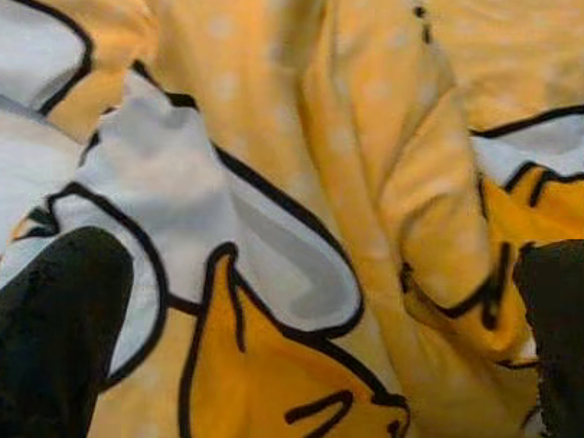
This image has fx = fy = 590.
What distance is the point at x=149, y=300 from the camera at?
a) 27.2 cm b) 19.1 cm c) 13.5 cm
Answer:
a
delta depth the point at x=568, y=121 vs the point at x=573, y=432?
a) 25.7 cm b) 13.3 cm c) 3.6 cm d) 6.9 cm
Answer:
a
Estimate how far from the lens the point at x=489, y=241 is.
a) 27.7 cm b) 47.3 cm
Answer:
a
